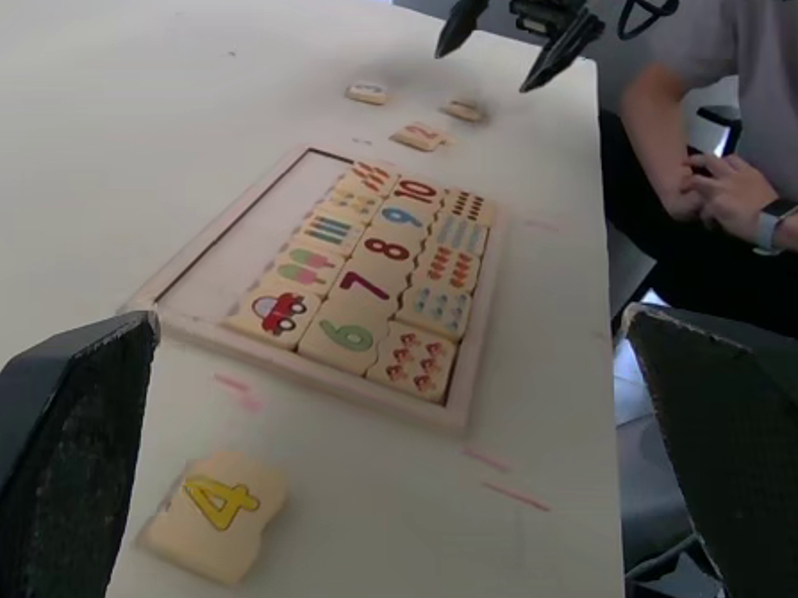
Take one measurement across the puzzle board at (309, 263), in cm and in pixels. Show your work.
Physical span ≈ 12.8 cm
Endpoints: (205, 229), (485, 320)
Span in pixels = sqrt((485 - 205)^2 + (320 - 229)^2) = 294 px
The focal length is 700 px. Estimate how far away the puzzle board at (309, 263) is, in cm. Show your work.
Distance from the camera = focal length * physical span / span in pixels = 700 * 12.8 / 294 = 30.5 cm
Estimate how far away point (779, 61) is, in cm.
84.6
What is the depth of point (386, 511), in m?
0.206
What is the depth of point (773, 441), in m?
0.071
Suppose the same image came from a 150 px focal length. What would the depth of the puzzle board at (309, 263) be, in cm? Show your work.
Distance from the camera = focal length * physical span / span in pixels = 150 * 12.8 / 294 = 6.5 cm
